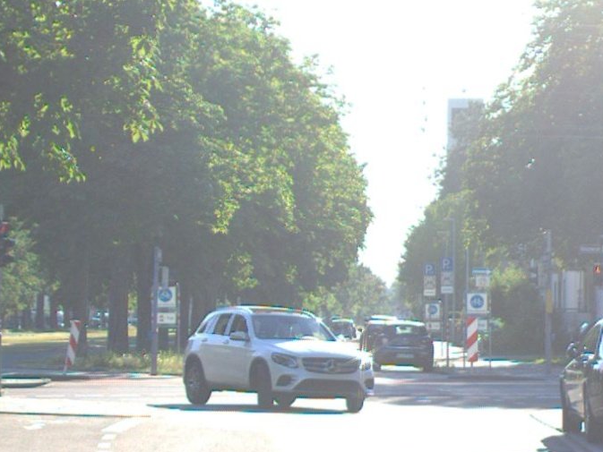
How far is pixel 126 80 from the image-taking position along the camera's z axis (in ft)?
147

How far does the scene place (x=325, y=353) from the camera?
4971cm

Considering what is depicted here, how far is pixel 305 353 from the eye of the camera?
49.9m

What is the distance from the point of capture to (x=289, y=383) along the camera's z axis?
163 feet
